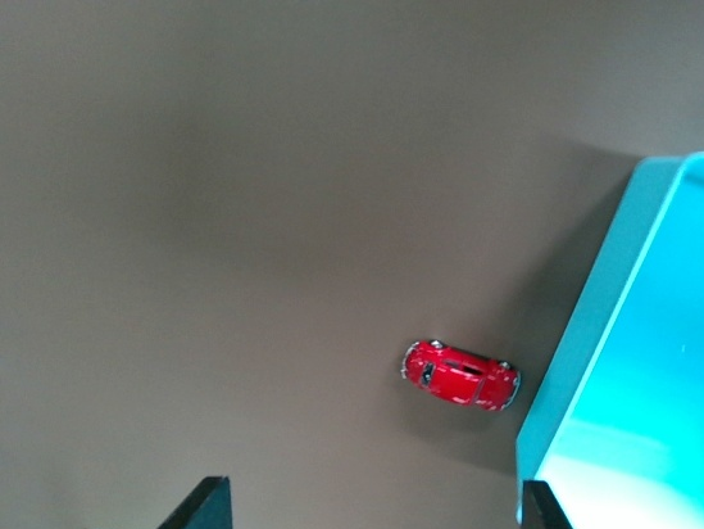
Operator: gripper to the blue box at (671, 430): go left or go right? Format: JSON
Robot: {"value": "right"}
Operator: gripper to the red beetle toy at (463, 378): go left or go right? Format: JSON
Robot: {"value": "right"}
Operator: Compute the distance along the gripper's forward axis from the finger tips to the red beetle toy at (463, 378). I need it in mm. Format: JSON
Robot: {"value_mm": 282}
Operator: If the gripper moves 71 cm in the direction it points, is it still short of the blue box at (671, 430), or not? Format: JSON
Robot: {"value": false}
